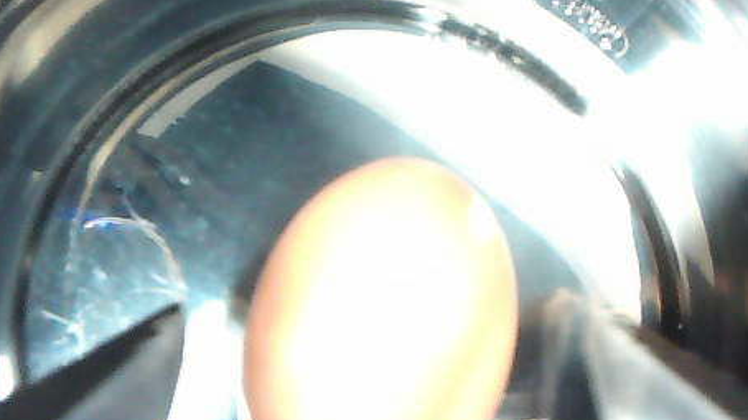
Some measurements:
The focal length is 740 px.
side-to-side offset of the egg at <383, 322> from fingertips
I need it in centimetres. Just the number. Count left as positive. 0.3
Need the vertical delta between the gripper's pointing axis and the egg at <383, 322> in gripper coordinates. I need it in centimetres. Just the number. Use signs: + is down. -1.3
